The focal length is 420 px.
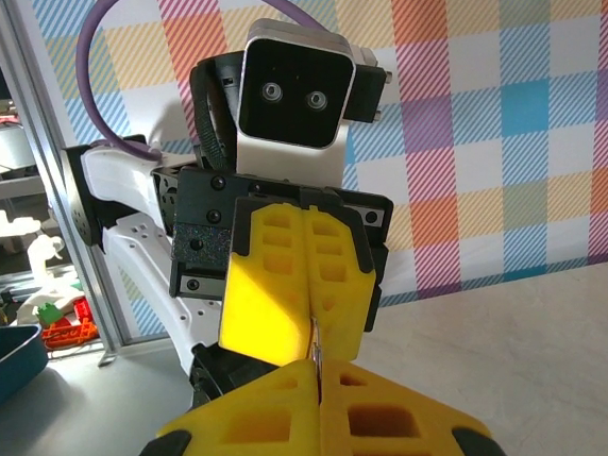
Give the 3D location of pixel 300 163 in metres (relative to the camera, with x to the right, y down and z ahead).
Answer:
(-0.002, -0.030, 0.195)

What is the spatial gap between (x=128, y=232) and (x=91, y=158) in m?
0.090

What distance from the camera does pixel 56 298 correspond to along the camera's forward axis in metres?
0.905

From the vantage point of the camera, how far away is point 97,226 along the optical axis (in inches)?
19.15

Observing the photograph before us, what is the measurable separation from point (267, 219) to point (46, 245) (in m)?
1.155

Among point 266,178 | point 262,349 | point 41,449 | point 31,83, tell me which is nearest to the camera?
point 262,349

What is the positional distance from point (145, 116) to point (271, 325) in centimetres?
62.4

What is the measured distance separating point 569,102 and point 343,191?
2.317ft

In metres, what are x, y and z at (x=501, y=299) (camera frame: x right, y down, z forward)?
(0.331, 0.120, 0.691)

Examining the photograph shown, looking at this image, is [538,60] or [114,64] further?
[538,60]

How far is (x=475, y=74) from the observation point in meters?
0.683

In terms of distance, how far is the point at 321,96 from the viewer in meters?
0.167

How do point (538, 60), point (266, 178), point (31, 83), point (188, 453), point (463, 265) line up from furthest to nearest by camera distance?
point (463, 265), point (538, 60), point (31, 83), point (266, 178), point (188, 453)

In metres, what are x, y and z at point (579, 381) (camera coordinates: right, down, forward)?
(0.333, 0.185, 0.491)

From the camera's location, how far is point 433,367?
56.1 centimetres

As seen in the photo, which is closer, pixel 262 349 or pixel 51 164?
pixel 262 349

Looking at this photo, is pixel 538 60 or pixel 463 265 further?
pixel 463 265

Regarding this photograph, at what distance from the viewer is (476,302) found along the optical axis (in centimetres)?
69.3

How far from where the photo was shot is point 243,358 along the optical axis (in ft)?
1.356

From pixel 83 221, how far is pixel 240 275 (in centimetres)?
43.0

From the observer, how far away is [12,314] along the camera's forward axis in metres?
1.063

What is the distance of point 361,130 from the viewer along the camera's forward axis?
0.693 metres

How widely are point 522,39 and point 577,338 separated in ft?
1.560
